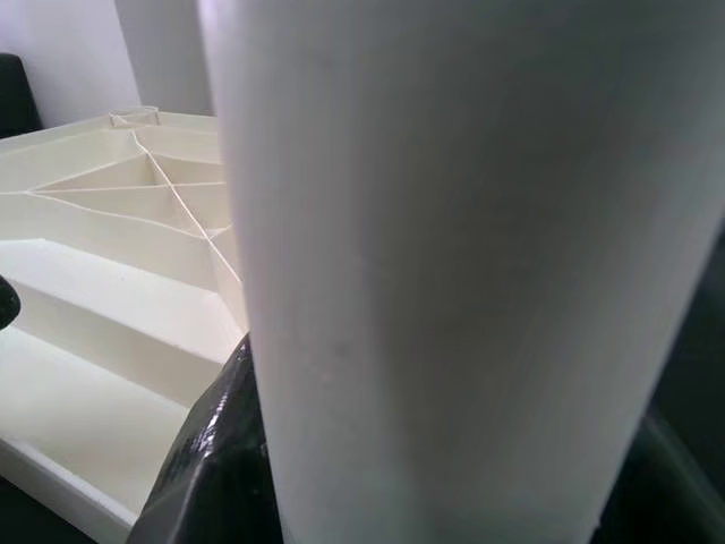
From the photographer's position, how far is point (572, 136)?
1.71 inches

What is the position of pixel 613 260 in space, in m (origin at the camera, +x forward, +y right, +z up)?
(0.050, 0.028, 0.001)

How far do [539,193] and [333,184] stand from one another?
2.1cm

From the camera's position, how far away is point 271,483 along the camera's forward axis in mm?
62

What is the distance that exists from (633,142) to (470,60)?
0.019 m

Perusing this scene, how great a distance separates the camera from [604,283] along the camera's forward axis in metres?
0.051

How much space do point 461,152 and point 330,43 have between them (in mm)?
16

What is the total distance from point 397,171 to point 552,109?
0.050ft

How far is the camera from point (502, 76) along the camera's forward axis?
0.041m

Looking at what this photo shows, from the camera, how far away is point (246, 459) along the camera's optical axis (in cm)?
5.9

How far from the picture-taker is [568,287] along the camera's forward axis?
50mm

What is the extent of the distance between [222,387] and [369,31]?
48mm

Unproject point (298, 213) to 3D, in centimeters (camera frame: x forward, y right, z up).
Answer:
(5.2, -0.7, 0.6)

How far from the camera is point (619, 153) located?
0.045m

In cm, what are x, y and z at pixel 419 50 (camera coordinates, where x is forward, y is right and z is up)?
(4.1, 0.5, 1.9)

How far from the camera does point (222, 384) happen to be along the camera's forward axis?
64mm

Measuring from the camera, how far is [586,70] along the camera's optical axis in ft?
0.136
